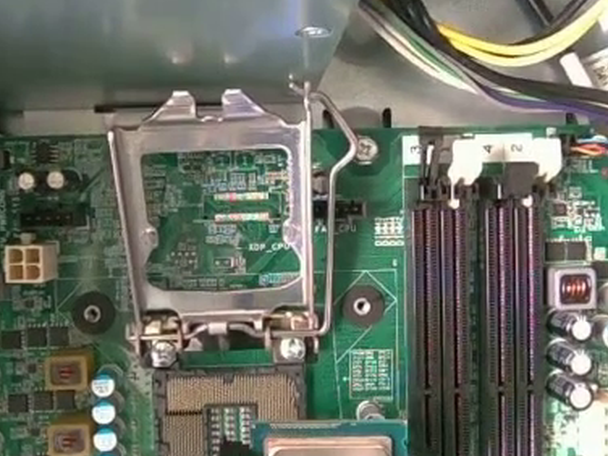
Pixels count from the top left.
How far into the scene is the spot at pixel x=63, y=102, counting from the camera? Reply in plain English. 16.9 centimeters, roughly.
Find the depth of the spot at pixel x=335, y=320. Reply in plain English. The spot at pixel x=335, y=320 sits about 18.0 centimeters away.
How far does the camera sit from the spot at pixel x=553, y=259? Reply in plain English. The depth is 18.3 centimeters.
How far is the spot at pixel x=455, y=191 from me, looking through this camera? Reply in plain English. Close to 17.2 centimeters.
